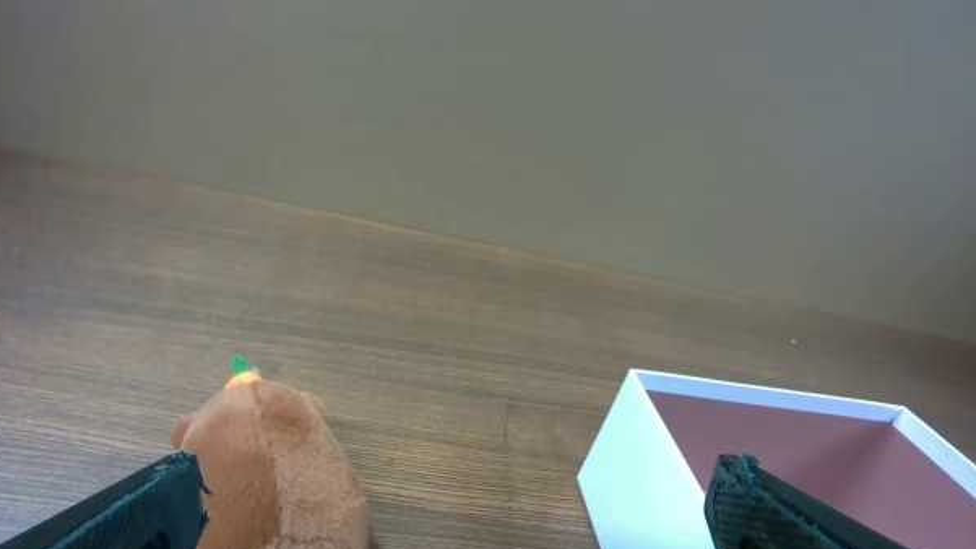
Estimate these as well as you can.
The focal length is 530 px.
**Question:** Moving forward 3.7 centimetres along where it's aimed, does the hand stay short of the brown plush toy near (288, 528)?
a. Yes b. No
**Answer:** a

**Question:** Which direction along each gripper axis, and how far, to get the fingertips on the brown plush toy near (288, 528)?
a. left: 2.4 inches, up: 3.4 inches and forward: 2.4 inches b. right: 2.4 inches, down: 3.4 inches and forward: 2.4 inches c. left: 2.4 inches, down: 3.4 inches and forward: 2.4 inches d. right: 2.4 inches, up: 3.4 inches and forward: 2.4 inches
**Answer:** c

